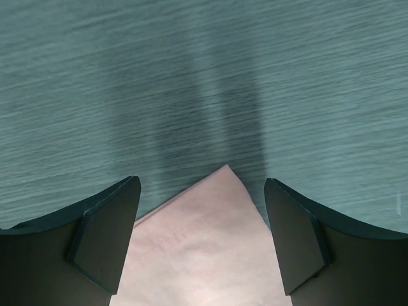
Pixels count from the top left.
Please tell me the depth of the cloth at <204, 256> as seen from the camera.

0.177 m.

